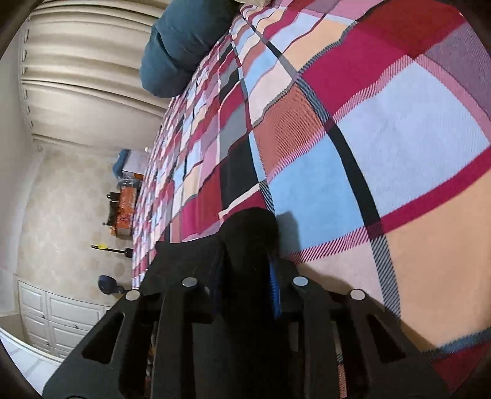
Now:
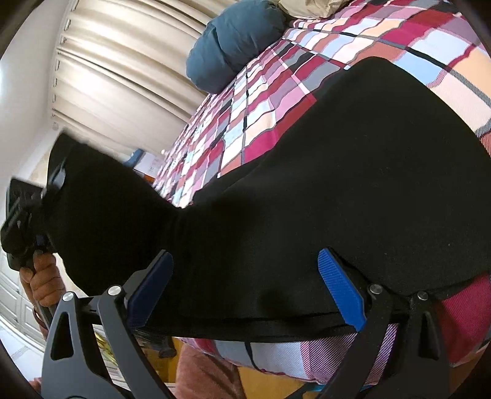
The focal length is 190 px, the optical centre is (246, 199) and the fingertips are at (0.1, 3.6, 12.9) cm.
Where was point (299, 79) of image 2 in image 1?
[219, 125]
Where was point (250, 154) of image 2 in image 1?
[183, 221]
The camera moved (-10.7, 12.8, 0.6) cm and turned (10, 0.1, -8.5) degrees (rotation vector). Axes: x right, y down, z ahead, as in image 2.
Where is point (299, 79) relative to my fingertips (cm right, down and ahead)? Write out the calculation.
In image 1: (219, 125)
Lens distortion: too large to triangulate
Depth ≈ 25.0 cm
Right of the camera ≈ 8.3 cm
Down from the camera ≈ -19.0 cm
Offset = (right, down, depth) - fingertips = (8.3, -19.0, 25.0) - (0.1, 3.6, 12.9) = (8.2, -22.6, 12.1) cm
Between the fingers? no
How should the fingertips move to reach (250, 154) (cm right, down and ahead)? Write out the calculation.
In image 1: (183, 221)
Lens distortion: small
With the camera's turn undone = (183, 221) rotated by (-10, -0.1, 8.5) degrees = (175, 245)
Parallax in y = 245 - 154 = 91 px
Pixels from centre = 245 - 199 = 46 px
Depth = (focal length · move down - pixels from centre · move ahead) / parallax = (190 · 12.8 - 46 · 0.6) / 91 = (2432 - 27.6) / 91 = 2404.4 / 91 = 26.4 cm
Right of the camera = (x - centre x) · depth / focal length = (250 - 246) · 26.4 / 190 = 0.6 cm
Down from the camera = (y - centre y) · depth / focal length = (154 - 199) · 26.4 / 190 = -6.3 cm
Offset = (right, down, depth) - fingertips = (0.6, -6.3, 26.4) - (0.1, 3.6, 12.9) = (0.5, -9.9, 13.5) cm
Between the fingers? no
